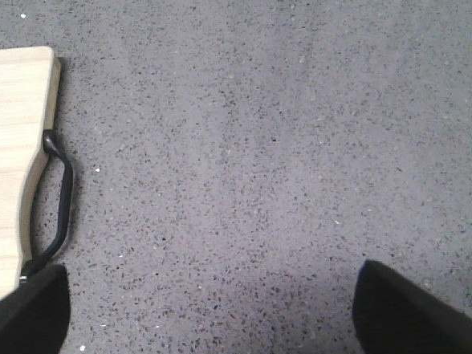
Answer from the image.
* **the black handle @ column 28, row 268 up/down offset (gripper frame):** 5.9 centimeters down.
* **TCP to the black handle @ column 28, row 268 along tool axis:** 10.7 centimeters.
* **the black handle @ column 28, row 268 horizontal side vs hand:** Left.
